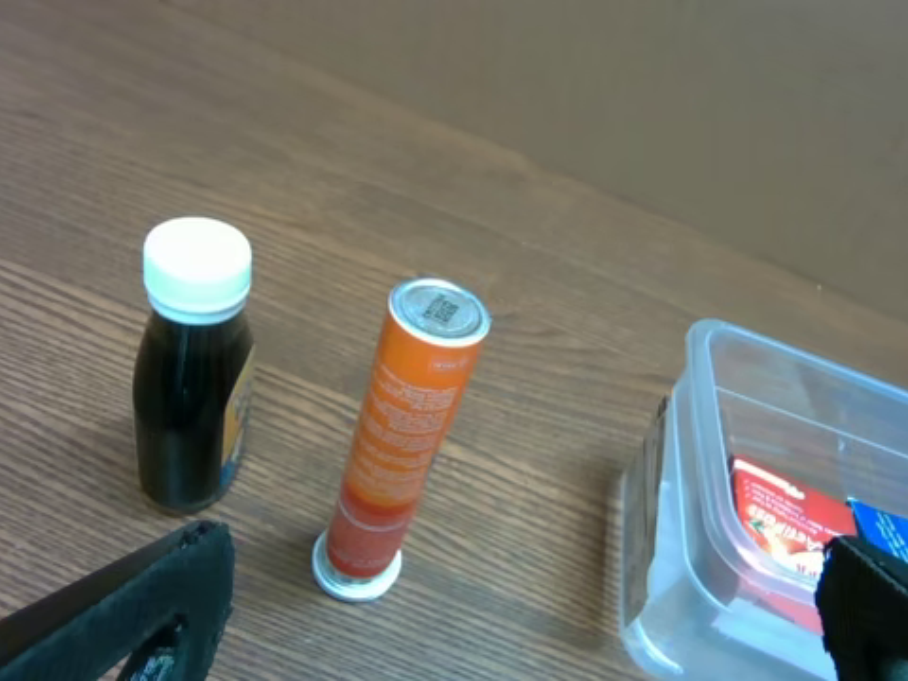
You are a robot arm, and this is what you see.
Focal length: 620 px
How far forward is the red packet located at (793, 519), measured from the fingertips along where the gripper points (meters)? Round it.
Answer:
0.16 m
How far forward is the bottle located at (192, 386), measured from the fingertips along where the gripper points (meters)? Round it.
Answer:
0.10 m
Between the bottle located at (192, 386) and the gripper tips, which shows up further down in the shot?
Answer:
the gripper tips
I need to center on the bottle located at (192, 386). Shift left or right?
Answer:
left
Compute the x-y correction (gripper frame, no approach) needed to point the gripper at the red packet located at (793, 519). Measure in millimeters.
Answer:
133 mm right and 139 mm down
